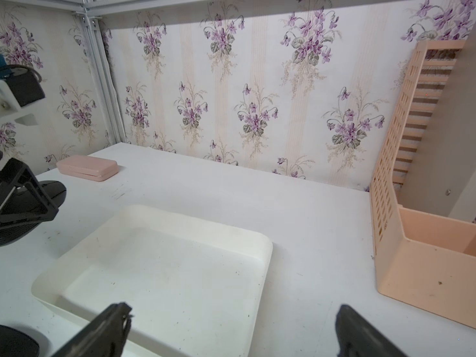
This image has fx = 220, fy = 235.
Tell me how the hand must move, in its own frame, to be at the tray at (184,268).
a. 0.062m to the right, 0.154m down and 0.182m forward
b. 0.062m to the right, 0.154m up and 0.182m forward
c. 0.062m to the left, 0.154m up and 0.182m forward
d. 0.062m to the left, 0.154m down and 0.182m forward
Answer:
d. 0.062m to the left, 0.154m down and 0.182m forward
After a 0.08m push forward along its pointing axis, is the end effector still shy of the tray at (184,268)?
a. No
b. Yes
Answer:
b. Yes
